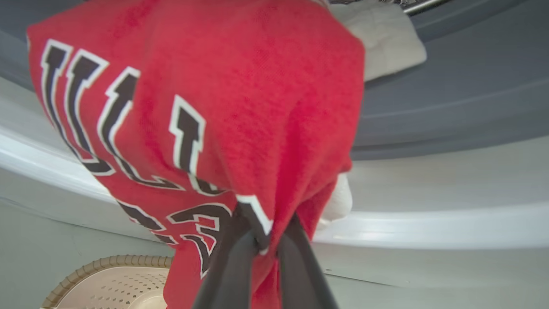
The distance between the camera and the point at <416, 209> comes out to 14.5 centimetres.
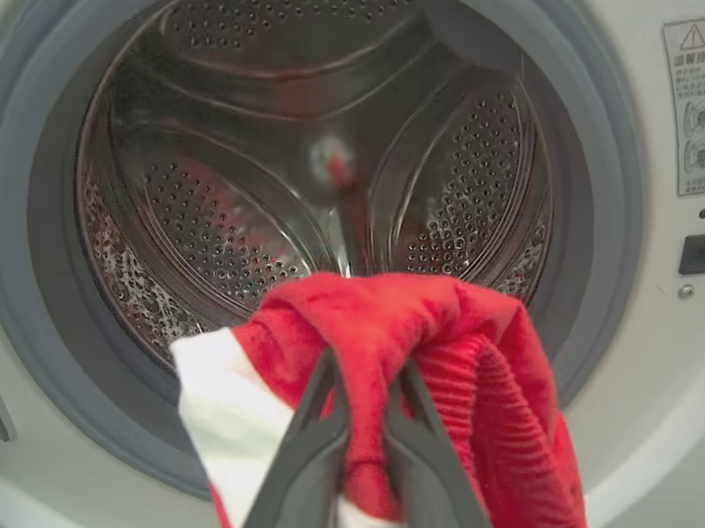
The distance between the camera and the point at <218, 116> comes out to 54.4 centimetres.
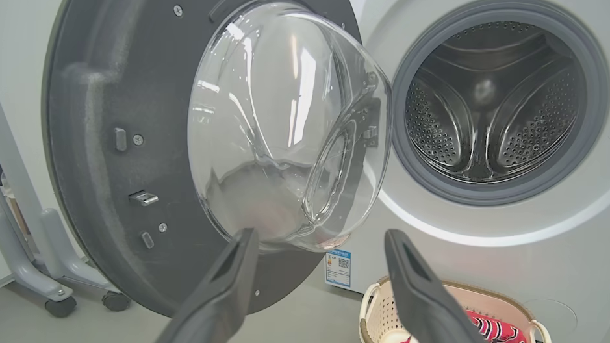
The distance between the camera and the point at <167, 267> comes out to 28.0 centimetres.
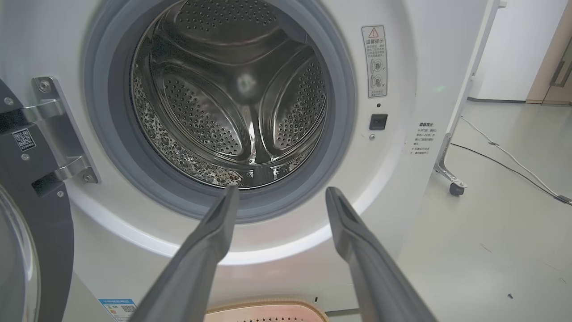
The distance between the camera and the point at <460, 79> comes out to 26.0 centimetres.
